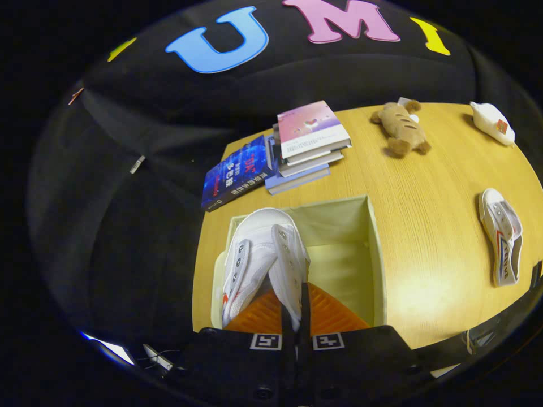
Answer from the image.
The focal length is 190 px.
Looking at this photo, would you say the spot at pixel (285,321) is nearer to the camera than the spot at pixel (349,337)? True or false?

False

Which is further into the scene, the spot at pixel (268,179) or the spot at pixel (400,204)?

The spot at pixel (268,179)

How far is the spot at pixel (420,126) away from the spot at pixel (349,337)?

Approximately 52.3 cm

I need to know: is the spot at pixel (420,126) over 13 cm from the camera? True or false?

True

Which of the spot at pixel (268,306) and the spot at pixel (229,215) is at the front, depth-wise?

The spot at pixel (268,306)

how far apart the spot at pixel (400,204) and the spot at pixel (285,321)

Approximately 34.9 cm

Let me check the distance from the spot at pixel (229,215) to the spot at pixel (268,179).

Approximately 15.3 cm

